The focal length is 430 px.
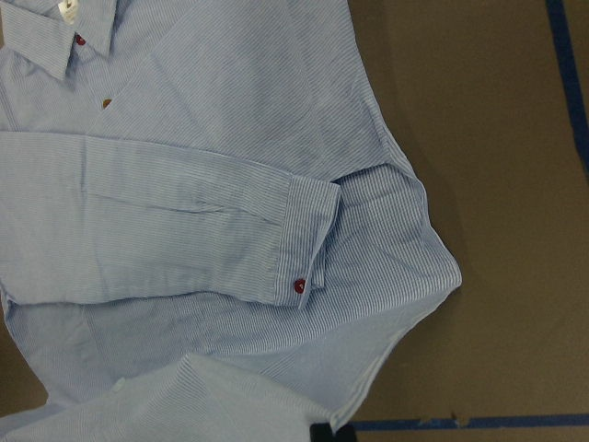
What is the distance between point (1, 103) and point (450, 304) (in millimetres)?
511

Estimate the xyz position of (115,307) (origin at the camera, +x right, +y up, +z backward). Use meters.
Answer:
(-0.197, -0.096, -0.466)

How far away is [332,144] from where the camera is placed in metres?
0.345

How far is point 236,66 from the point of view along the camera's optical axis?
0.364m

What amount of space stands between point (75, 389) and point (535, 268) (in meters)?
0.517

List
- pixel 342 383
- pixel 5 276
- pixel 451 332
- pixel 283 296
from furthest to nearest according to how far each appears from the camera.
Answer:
pixel 5 276 > pixel 283 296 > pixel 451 332 > pixel 342 383

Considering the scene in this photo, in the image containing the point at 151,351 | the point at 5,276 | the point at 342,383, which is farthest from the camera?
the point at 5,276

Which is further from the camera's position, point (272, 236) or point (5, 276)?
point (5, 276)

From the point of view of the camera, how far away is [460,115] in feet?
1.036

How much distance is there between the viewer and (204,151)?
386 millimetres

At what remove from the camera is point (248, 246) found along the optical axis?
1.269 feet

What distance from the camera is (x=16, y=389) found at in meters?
0.558

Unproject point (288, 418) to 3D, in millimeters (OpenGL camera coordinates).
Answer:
(-3, -85, -181)

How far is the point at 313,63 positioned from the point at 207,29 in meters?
0.102

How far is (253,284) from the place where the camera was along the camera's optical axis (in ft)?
1.269

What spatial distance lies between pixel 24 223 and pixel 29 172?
0.063 meters

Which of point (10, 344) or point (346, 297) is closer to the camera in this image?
point (346, 297)

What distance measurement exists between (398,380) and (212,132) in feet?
0.899

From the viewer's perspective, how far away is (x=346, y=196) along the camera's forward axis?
1.153ft

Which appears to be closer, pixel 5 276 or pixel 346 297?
pixel 346 297

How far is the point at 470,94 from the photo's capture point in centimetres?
31.1

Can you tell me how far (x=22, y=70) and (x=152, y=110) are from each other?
0.560ft

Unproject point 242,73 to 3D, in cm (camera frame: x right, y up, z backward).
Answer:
(-4.5, 12.5, -36.4)
